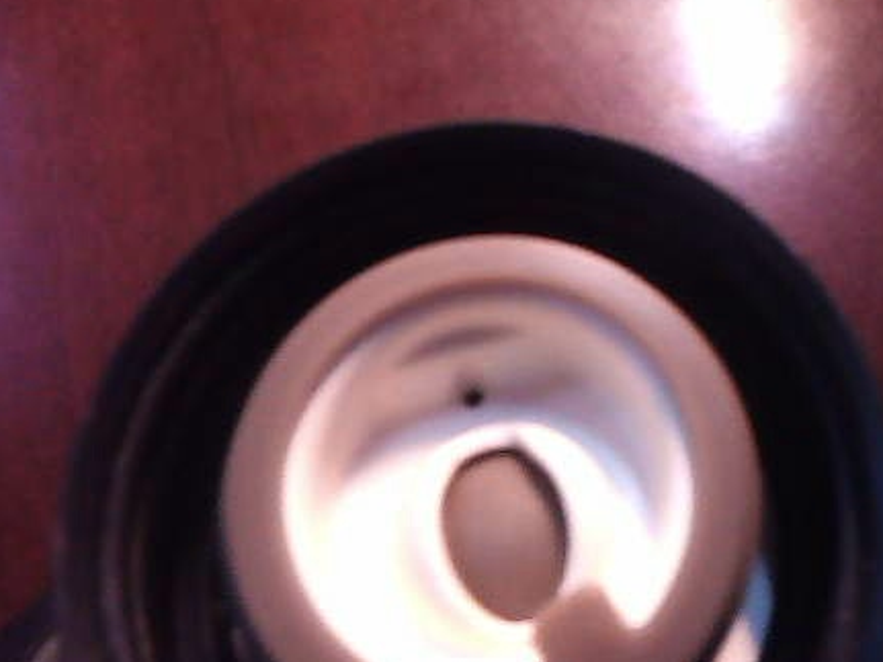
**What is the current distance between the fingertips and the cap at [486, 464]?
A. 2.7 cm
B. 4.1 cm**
A.

